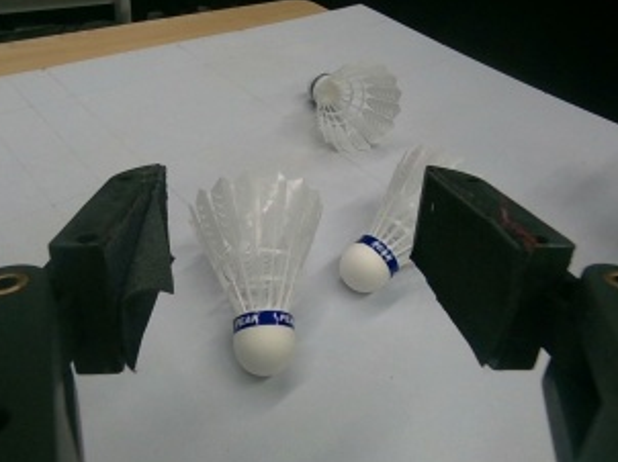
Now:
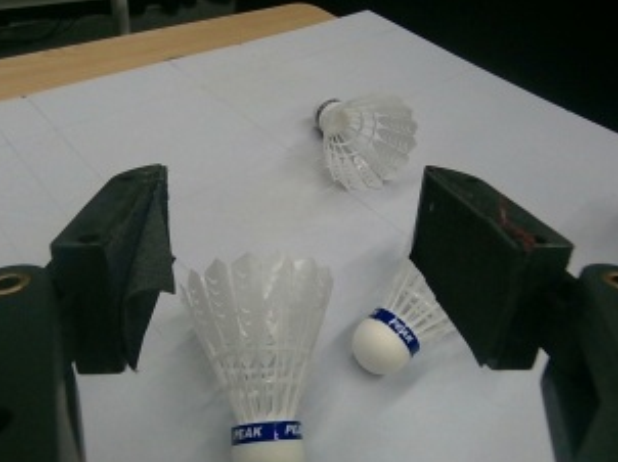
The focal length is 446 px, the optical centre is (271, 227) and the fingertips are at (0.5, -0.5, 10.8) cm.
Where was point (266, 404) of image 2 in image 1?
[263, 297]
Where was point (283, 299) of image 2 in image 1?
[279, 212]
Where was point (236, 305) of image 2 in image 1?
[238, 214]
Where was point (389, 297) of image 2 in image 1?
[373, 226]
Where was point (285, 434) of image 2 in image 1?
[279, 321]
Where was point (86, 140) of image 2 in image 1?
[101, 105]
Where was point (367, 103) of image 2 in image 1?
[356, 73]
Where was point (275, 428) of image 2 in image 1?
[270, 315]
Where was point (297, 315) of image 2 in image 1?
[291, 226]
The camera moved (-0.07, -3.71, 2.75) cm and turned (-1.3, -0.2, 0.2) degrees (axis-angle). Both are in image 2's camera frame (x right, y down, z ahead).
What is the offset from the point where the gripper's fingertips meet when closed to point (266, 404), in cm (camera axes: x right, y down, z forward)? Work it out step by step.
Same point in image 1: (263, 297)
Lens distortion: small
With the camera's turn undone = (263, 297) rotated by (1.3, 0.2, -0.2) degrees = (265, 287)
Parallax in y = 287 - 404 = -117 px
Pixels from centre = 287 - 227 = 60 px
Depth = (focal length * move down - pixels from centre * move ahead) / parallax = (446 * (-3.71) - 60 * 2.75) / (-117) = (-1654.66 - 165) / (-117) = -1819.66 / (-117) = 15.6 cm
Right of the camera = (x - centre x) * depth / focal length = (266 - 271) * 15.6 / 446 = -0.2 cm
Down from the camera = (y - centre y) * depth / focal length = (404 - 227) * 15.6 / 446 = 6.2 cm
From the fingertips = (right, down, depth) - fingertips = (-0.2, 6.2, 15.6) - (0.5, -0.5, 10.8) = (-0.7, 6.7, 4.8) cm
Would closing now pinch that exact spot? no
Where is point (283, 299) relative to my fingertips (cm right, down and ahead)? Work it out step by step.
Same point in image 1: (279, 212)
Lens distortion: small
With the camera's turn undone = (279, 212) rotated by (1.3, 0.2, -0.2) degrees = (280, 202)
Parallax in y = 202 - 299 = -97 px
Pixels from centre = 202 - 227 = -25 px
Depth = (focal length * move down - pixels from centre * move ahead) / parallax = (446 * (-3.71) - (-25) * 2.75) / (-97) = (-1654.66 - (-68.75)) / (-97) = -1585.91 / (-97) = 16.3 cm
Right of the camera = (x - centre x) * depth / focal length = (283 - 271) * 16.3 / 446 = 0.4 cm
Down from the camera = (y - centre y) * depth / focal length = (299 - 227) * 16.3 / 446 = 2.6 cm
From the fingertips = (right, down, depth) - fingertips = (0.4, 2.6, 16.3) - (0.5, -0.5, 10.8) = (-0.1, 3.1, 5.5) cm
Would closing now pinch that exact spot? no
